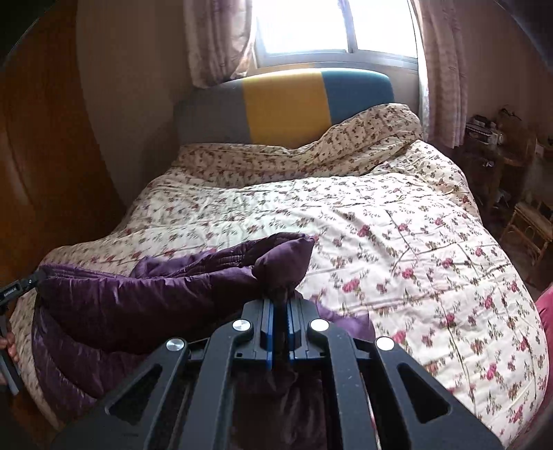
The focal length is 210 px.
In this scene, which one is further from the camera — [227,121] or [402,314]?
[227,121]

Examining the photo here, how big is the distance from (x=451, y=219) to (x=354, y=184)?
13.12 inches

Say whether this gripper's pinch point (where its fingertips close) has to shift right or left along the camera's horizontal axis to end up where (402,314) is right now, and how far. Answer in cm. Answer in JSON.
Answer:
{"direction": "right", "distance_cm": 17.7}

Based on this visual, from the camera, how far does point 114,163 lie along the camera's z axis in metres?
1.288

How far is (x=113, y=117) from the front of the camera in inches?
41.21

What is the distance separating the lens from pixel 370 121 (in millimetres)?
838

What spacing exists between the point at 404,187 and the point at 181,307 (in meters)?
0.656

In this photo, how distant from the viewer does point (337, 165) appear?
896 mm

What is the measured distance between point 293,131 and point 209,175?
43.9 centimetres

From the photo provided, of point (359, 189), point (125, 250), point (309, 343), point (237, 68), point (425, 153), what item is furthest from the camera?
point (237, 68)

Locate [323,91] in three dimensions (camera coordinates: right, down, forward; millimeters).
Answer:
(212, -652, 808)

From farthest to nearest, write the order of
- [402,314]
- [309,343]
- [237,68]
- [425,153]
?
[237,68] > [425,153] > [402,314] > [309,343]

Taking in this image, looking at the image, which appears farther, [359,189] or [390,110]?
[390,110]

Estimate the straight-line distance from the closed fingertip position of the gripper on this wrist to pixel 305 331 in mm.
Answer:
54

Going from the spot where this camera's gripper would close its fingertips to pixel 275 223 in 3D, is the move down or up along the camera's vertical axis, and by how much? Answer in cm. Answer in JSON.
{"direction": "up", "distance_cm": 5.8}

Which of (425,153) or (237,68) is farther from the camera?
(237,68)

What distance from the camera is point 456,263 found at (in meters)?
0.285

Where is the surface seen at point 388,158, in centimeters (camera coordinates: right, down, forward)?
(50.9, -34.3, 84.1)

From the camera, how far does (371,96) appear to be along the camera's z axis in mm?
814

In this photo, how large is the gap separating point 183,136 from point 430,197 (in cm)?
106.4

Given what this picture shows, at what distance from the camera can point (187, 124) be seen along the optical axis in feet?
2.921

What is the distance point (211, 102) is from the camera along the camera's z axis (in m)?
0.844

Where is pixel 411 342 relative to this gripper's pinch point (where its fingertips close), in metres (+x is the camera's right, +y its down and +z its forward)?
(0.177, 0.108, 0.085)

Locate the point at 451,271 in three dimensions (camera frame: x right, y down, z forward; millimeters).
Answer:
(306, 66, 277)

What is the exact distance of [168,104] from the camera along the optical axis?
1.042m

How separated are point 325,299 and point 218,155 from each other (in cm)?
83.8

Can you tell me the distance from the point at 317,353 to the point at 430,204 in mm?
524
